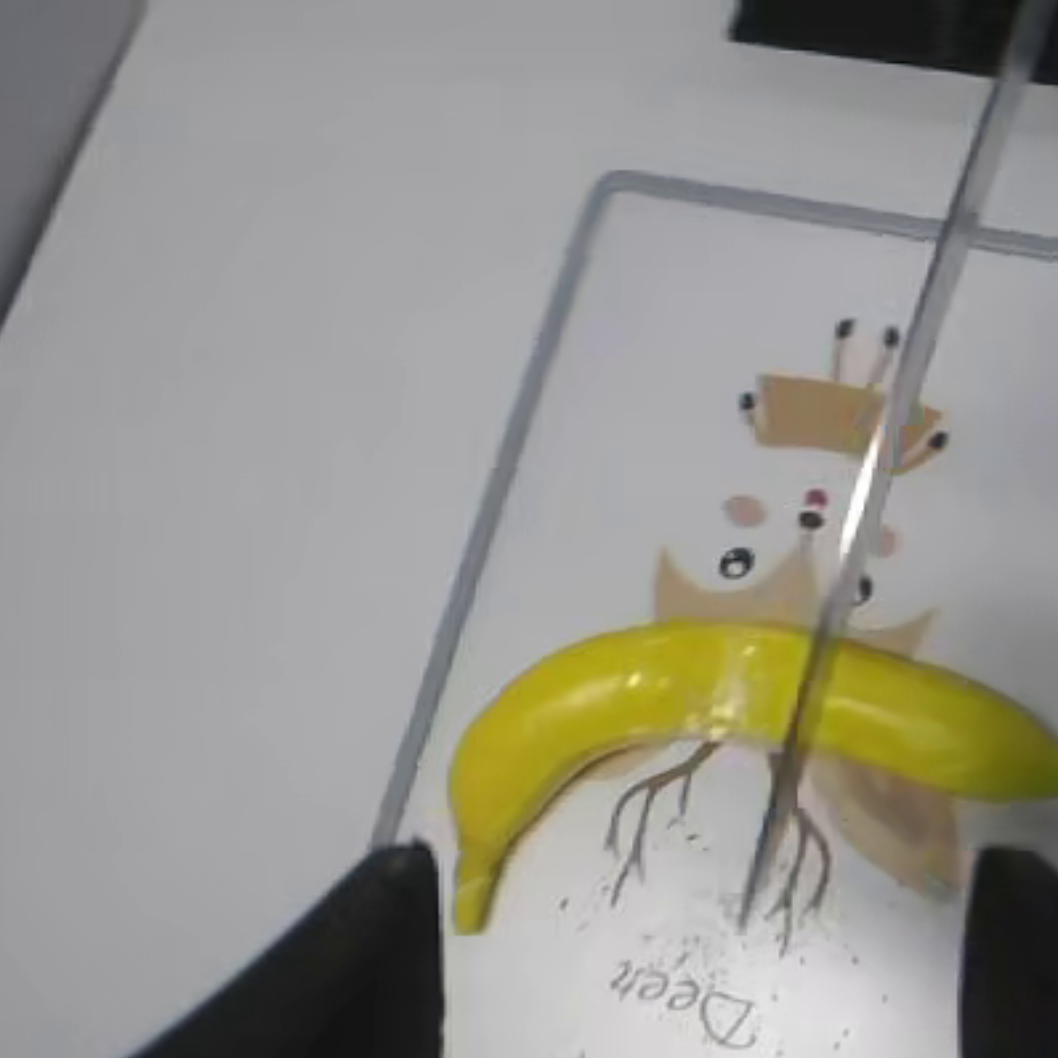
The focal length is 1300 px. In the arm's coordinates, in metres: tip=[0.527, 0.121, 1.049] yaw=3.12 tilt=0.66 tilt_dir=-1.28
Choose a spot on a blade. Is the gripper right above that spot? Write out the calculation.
Blade: at (857, 532)
Spot straight below the gripper: (906, 958)
Gap right in the image ~ -0.010 m
Gap up in the image ~ 0.126 m
Image right, in the arm's axes = (cos(yaw), sin(yaw)) = (cos(3.12), sin(3.12)) = (-1.000, 0.022)
Image up, in the arm's axes = (-sin(yaw), cos(yaw)) = (-0.022, -1.000)
Move = gap right * image right + gap up * image up = -0.010 * (-1.000, 0.022) + 0.126 * (-0.022, -1.000) = (0.007, -0.126) m
Target = tip + move = (0.527, 0.121) + (0.007, -0.126) = (0.534, -0.005) m
Length of the move = sqrt(0.007**2 + (-0.126)**2) = 0.126 m
Lined up (within 0.02 m)? 0.126 >= 0.02, so no
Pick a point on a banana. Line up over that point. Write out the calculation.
Banana: at (673, 679)
Spot straight below the gripper: (906, 958)
Gap right in the image ~ -0.061 m
Gap up in the image ~ 0.076 m
Image right, in the arm's axes = (cos(yaw), sin(yaw)) = (cos(3.12), sin(3.12)) = (-1.000, 0.022)
Image up, in the arm's axes = (-sin(yaw), cos(yaw)) = (-0.022, -1.000)
Move = gap right * image right + gap up * image up = -0.061 * (-1.000, 0.022) + 0.076 * (-0.022, -1.000) = (0.059, -0.077) m
Target = tip + move = (0.527, 0.121) + (0.059, -0.077) = (0.586, 0.044) m
Length of the move = sqrt(0.059**2 + (-0.077)**2) = 0.097 m
Lined up to begin with (within 0.02 m)? 0.097 >= 0.02, so no
